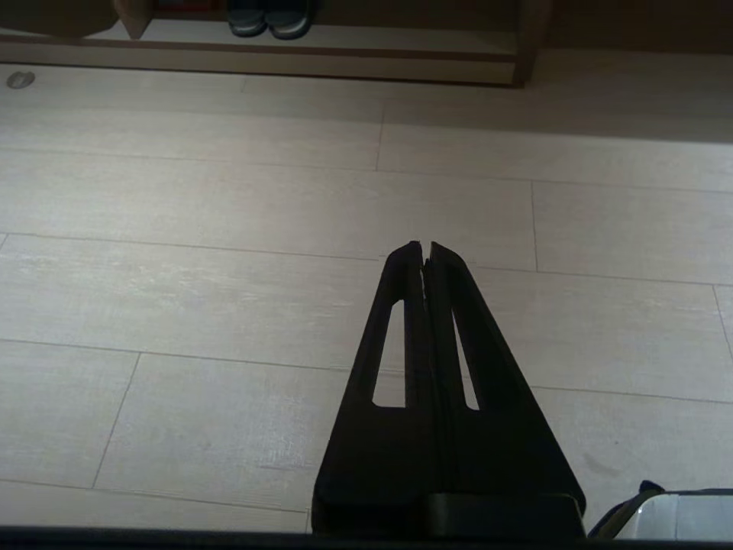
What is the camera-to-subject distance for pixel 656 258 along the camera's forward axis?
81.7 centimetres

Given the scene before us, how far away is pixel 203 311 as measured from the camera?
2.637ft

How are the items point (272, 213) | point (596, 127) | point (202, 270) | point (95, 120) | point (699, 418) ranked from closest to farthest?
point (699, 418) < point (202, 270) < point (272, 213) < point (596, 127) < point (95, 120)

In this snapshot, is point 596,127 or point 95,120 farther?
point 95,120

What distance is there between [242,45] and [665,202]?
87.2 cm

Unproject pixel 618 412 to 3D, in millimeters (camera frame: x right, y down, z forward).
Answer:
(361, 197, 694)

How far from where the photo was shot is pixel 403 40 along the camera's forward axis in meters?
1.01

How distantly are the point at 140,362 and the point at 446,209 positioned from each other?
56.1cm

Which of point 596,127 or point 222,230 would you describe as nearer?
point 222,230

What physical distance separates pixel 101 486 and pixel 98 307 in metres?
0.28

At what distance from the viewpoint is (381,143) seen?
0.97m

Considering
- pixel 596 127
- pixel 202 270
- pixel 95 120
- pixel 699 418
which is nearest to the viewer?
pixel 699 418

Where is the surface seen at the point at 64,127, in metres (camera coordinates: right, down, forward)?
(-0.614, -0.299, 1.021)

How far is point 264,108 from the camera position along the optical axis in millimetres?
1028

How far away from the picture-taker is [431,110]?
100.5cm

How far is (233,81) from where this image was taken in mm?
1071

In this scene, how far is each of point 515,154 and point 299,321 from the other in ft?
1.69

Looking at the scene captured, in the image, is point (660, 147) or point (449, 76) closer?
point (660, 147)

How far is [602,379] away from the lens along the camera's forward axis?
721 millimetres

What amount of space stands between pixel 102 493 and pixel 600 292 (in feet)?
2.60

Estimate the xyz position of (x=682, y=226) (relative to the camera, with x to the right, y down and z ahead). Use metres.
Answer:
(0.552, -0.085, 0.846)

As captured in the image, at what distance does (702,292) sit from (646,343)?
0.470ft

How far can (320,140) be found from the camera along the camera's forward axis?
978 millimetres
